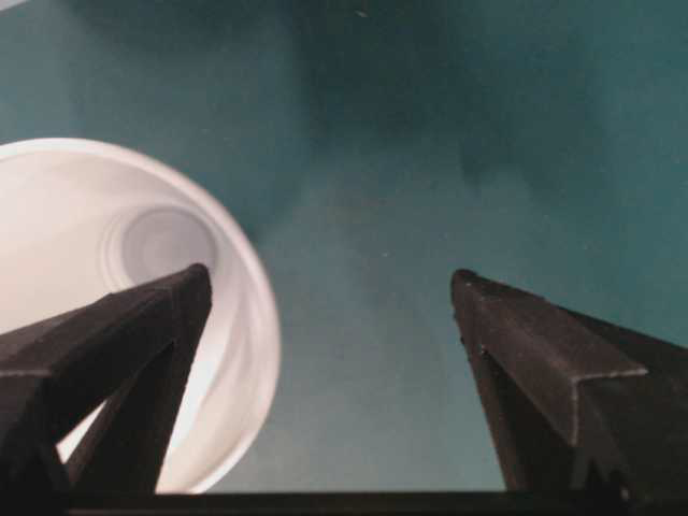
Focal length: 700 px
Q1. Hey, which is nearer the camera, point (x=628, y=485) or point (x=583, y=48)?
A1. point (x=628, y=485)

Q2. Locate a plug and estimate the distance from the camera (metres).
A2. No plug in this image.

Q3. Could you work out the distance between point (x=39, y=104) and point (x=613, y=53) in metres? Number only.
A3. 0.16

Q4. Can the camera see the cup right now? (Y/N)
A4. Y.

